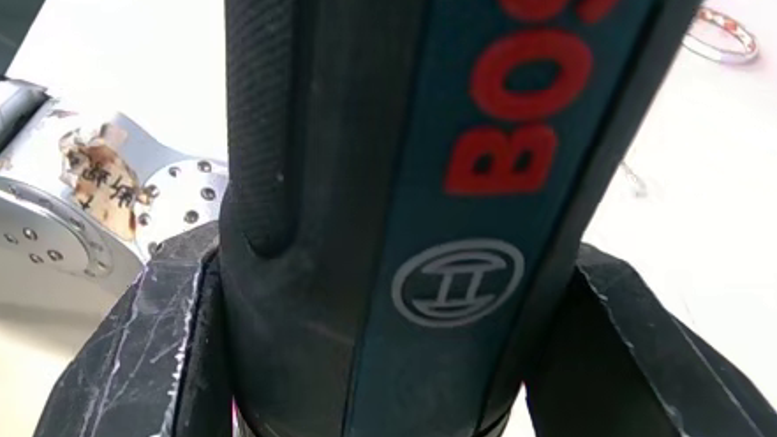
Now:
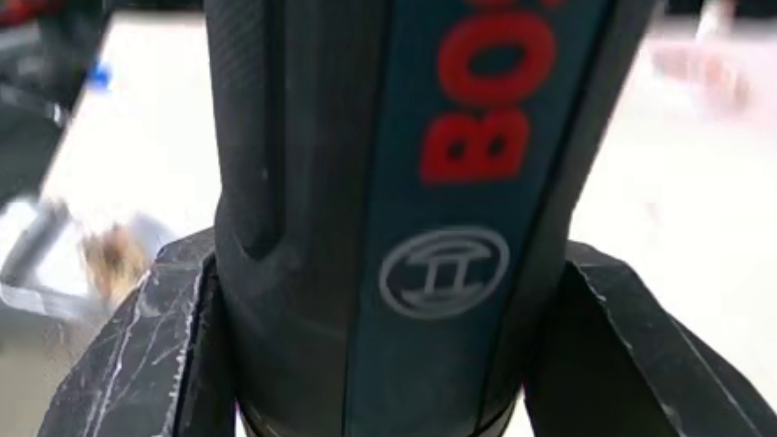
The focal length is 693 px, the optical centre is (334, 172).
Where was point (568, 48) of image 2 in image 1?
on the gripper
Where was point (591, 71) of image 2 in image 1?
on the gripper
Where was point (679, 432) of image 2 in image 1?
on the gripper
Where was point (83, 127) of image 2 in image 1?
out of view
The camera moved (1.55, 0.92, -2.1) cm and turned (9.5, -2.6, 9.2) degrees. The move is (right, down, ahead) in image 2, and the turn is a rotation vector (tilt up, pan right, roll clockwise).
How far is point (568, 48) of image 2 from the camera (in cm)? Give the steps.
Match in image 1: it moves with the camera, so can't triangulate
Depth ≈ 5.3 cm
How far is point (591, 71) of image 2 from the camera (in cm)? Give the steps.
Match in image 1: it moves with the camera, so can't triangulate
Depth ≈ 5.5 cm
